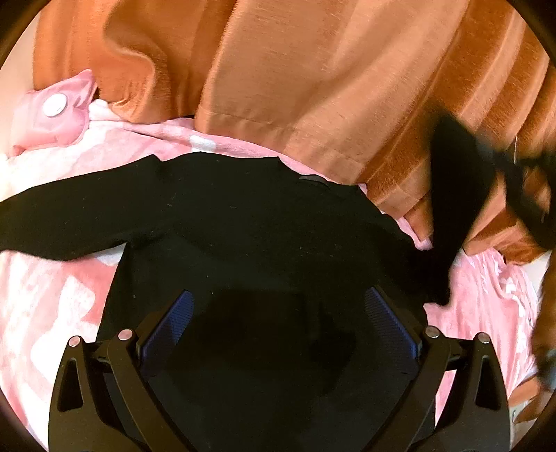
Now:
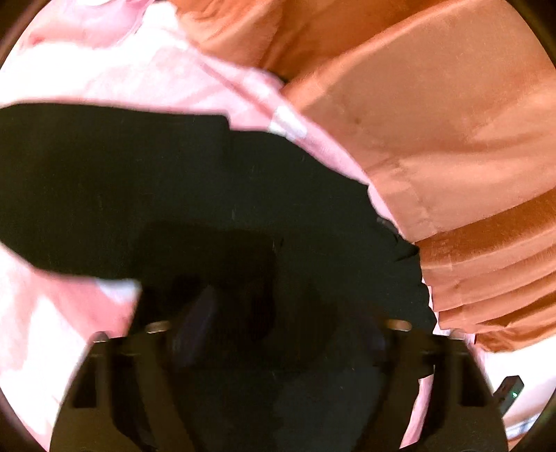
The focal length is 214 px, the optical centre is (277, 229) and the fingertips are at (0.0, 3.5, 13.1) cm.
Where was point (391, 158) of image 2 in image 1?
[285, 128]
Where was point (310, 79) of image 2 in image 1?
[198, 108]
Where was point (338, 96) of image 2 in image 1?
[218, 109]
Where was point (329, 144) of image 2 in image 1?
[235, 143]
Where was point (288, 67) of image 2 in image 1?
[195, 106]
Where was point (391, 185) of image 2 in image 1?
[300, 148]
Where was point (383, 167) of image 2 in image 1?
[284, 138]
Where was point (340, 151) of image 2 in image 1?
[246, 143]
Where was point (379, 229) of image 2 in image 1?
[306, 183]
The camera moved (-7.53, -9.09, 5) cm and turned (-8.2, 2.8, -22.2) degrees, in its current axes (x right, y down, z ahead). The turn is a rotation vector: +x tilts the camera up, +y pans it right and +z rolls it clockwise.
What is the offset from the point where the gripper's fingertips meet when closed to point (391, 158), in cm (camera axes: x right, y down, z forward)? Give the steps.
Match in image 1: (285, 128)
Lens distortion: too large to triangulate
Estimated depth: about 21.5 cm
Right of the camera: about 13.5 cm
Down from the camera: about -8.4 cm
From the fingertips = (right, down, depth) - fingertips = (13.5, -8.4, 21.5) - (0.0, 3.5, 13.1) = (13.5, -11.9, 8.4) cm
If I closed now, would that point be between the fingertips? no
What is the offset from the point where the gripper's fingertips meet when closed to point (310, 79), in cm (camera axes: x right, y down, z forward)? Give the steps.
Match in image 1: (198, 108)
Lens distortion: too large to triangulate
Estimated depth: about 16.8 cm
Right of the camera: about 3.2 cm
Down from the camera: about -14.6 cm
From the fingertips = (right, down, depth) - fingertips = (3.2, -14.6, 16.8) - (0.0, 3.5, 13.1) = (3.2, -18.1, 3.7) cm
If I closed now, would that point be between the fingertips? no
